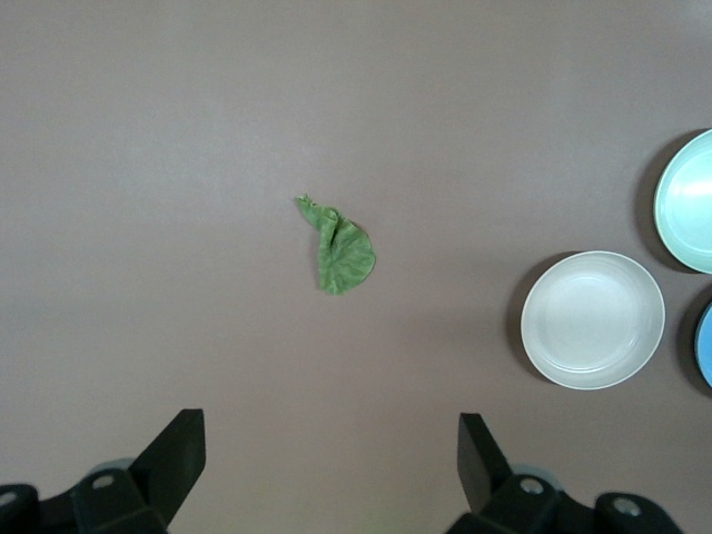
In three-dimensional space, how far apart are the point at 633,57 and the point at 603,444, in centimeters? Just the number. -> 55
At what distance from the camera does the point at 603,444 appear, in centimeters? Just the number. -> 64
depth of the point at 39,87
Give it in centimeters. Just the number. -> 58
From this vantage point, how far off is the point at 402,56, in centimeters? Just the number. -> 57
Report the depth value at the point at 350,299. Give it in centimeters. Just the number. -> 62
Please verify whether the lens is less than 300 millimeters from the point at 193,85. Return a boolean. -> False
